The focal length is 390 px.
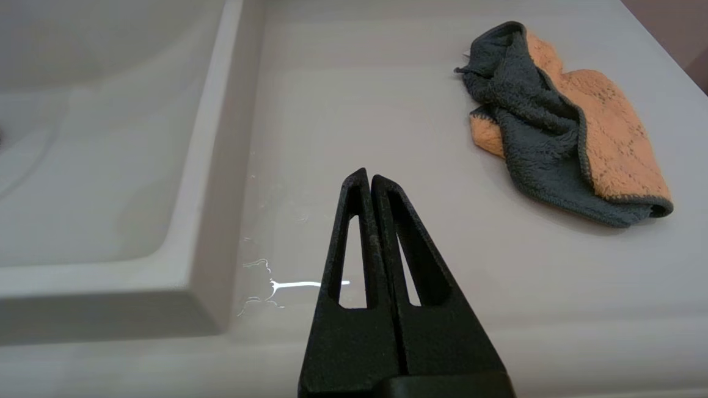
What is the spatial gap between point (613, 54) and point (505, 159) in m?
0.172

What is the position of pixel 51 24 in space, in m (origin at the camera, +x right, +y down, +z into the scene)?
(-0.291, -0.168, 0.366)

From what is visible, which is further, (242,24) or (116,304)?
(242,24)

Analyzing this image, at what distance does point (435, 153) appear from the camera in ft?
0.949

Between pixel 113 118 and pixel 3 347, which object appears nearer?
pixel 3 347

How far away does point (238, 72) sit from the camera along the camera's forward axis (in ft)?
0.902

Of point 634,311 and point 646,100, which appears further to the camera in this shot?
point 646,100

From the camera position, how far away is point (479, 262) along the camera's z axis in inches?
9.66

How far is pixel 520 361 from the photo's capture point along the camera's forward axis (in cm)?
21.4

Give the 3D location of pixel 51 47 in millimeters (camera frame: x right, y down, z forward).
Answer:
(-301, -151, 380)

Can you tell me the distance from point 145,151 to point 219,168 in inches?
5.13

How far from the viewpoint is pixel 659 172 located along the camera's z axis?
0.864 feet

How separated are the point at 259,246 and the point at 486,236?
0.147 metres

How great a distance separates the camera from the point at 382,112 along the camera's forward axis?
307 mm

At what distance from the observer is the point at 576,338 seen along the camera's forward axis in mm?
221

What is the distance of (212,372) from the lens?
0.684 feet

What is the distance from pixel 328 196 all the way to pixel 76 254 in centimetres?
18.5

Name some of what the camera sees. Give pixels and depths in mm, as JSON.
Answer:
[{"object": "counter", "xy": [350, 101], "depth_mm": 313}, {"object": "towel", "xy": [563, 126], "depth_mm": 274}, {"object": "sink basin", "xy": [74, 163], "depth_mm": 339}]
